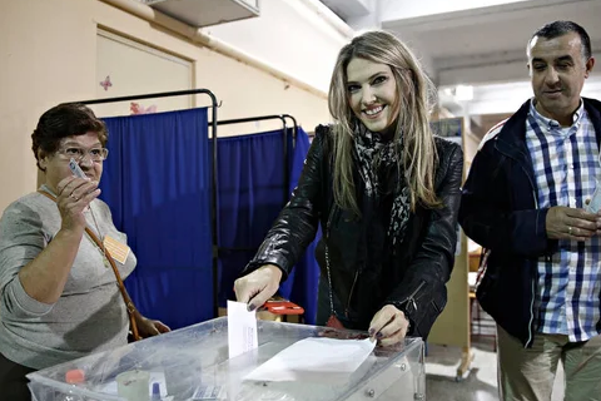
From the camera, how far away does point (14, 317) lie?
1.36m

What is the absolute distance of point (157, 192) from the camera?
2.41 metres

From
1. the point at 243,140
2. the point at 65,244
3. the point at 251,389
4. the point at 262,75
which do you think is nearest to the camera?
the point at 251,389

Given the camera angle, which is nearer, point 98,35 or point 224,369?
point 224,369

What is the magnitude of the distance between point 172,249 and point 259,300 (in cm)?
144

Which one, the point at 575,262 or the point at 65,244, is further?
the point at 575,262

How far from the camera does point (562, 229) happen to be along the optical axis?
1460mm

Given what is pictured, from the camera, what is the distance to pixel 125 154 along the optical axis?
2497mm

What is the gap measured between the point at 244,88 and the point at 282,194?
5.02 feet

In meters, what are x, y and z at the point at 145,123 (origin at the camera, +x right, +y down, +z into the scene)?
(-0.79, -0.39, 2.43)

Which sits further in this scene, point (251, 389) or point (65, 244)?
point (65, 244)

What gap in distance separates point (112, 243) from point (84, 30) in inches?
63.5

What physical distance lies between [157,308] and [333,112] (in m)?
1.57

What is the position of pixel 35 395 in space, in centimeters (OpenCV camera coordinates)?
(-43, 32, 78)

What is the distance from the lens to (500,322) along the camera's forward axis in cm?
161

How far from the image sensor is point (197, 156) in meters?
2.29

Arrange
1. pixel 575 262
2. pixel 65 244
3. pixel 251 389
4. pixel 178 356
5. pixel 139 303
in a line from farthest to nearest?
pixel 139 303, pixel 575 262, pixel 65 244, pixel 178 356, pixel 251 389

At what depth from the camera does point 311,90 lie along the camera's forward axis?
5256mm

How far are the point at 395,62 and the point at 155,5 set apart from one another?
236 cm

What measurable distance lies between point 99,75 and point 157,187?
2.85ft

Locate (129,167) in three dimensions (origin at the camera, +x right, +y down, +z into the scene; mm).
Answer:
(-893, -174, 2494)

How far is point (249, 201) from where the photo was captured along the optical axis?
2.94 meters

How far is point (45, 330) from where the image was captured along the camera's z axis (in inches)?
54.0
